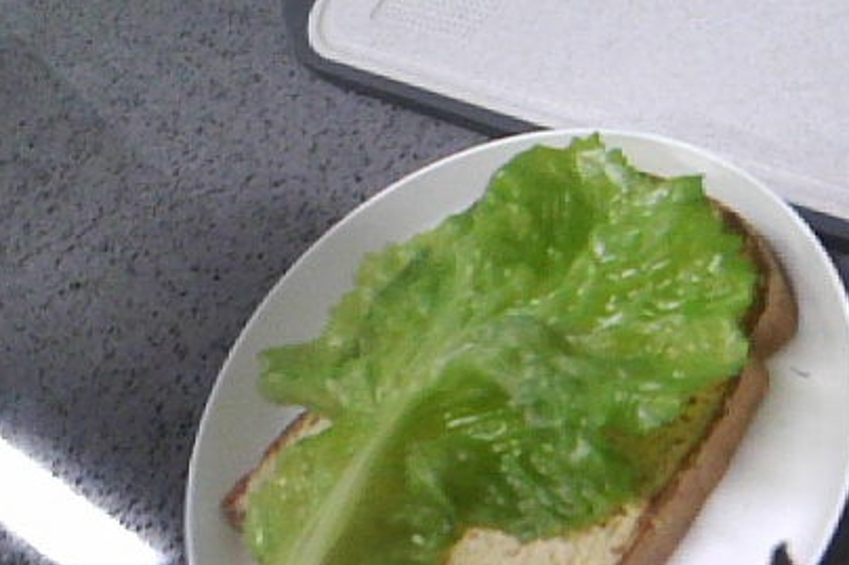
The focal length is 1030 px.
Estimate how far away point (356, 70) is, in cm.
37.3
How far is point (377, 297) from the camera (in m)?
0.28
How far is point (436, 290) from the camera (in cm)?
25.7
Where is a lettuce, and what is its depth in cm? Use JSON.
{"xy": [501, 356], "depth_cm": 23.2}
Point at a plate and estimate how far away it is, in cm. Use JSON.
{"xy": [782, 492], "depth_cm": 24.3}
